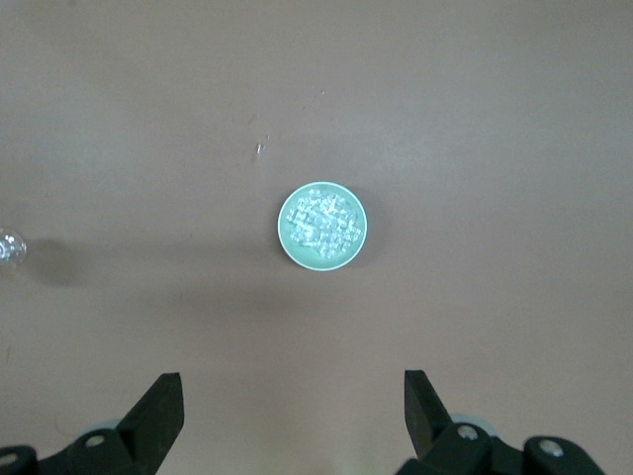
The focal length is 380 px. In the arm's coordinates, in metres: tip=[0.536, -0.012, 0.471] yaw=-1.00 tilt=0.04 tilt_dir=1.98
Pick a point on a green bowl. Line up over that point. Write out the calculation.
Green bowl: at (309, 257)
Going straight down, the gripper lands at: (319, 245)
Error right in the image: about -0.017 m
Error up in the image: about -0.019 m
Image right, in the arm's axes = (cos(yaw), sin(yaw)) = (cos(-1.00), sin(-1.00)) = (0.540, -0.841)
Image up, in the arm's axes = (-sin(yaw), cos(yaw)) = (0.841, 0.540)
Move = error right * image right + error up * image up = -0.017 * (0.540, -0.841) + (-0.019) * (0.841, 0.540) = (-0.025, 0.004) m
New position = tip + move = (0.536, -0.012) + (-0.025, 0.004) = (0.511, -0.008) m
Distance to move = sqrt((-0.025)^2 + 0.004^2) = 0.025 m
Lined up to begin with (within 0.02 m)? 0.025 >= 0.02, so no
